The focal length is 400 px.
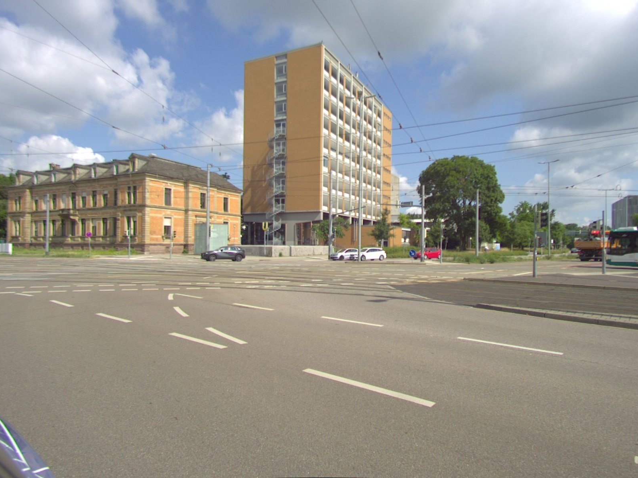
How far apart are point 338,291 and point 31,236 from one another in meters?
73.9

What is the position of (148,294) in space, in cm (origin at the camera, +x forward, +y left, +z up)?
(1247, 532, -167)

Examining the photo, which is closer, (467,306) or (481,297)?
(467,306)

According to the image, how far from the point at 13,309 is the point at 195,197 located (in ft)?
177

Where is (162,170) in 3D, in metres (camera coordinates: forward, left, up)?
(58.35, 22.85, 9.77)

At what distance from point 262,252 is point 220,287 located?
37537 millimetres

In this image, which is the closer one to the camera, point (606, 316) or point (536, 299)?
point (606, 316)

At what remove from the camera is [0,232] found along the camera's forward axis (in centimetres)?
7698

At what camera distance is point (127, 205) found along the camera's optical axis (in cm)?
5615

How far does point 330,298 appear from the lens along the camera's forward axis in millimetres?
11946

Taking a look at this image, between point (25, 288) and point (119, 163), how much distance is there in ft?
164

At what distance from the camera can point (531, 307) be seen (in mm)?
10453

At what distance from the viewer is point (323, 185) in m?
74.4

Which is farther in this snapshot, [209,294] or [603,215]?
[603,215]

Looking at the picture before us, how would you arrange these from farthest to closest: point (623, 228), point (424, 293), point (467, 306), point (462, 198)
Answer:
point (462, 198) > point (623, 228) > point (424, 293) > point (467, 306)

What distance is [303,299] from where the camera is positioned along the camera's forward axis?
37.8 ft

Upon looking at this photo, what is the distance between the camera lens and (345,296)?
12322mm

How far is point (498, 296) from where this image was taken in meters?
12.7

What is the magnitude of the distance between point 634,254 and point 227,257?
3385cm

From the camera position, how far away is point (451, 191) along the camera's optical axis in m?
76.9

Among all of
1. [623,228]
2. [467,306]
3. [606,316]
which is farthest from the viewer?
[623,228]

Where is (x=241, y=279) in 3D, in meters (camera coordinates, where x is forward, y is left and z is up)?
(18.41, 3.59, -1.83)

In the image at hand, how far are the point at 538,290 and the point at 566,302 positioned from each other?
3617mm
